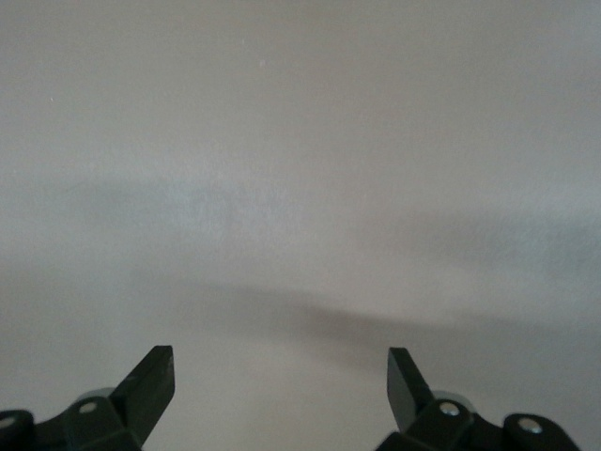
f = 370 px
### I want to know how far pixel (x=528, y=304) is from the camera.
8.8 inches.

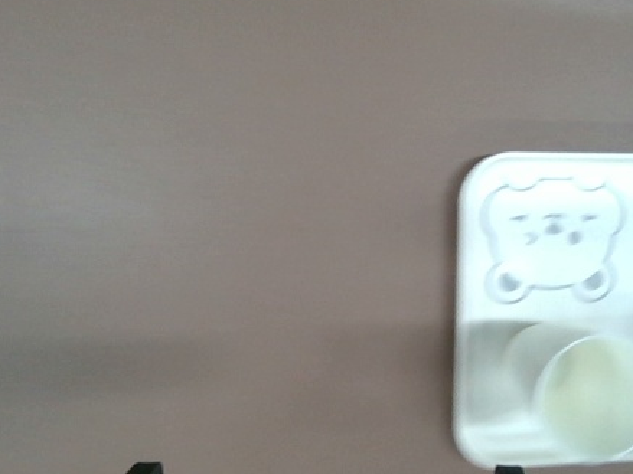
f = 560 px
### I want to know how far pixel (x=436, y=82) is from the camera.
14.8 inches.

